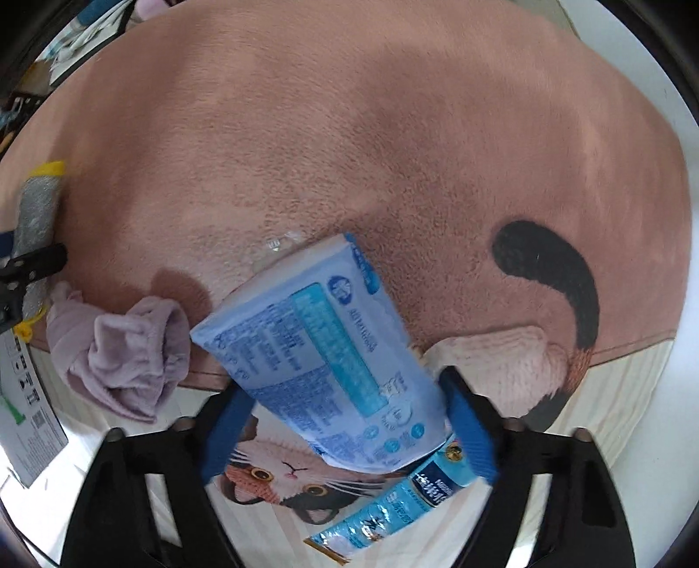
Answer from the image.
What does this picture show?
A black gripper with blue pads is around a pale blue packet on a surface with a pinkish-brown area and a cat picture, with a crumpled lilac cloth and a slim blue sachet nearby.
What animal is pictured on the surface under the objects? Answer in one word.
Cat
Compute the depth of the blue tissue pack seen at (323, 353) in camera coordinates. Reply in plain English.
Its depth is about 89mm.
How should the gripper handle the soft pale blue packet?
Grip it gently by its sides so it isn't crushed or torn.
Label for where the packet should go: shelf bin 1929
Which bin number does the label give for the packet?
Bin 1929
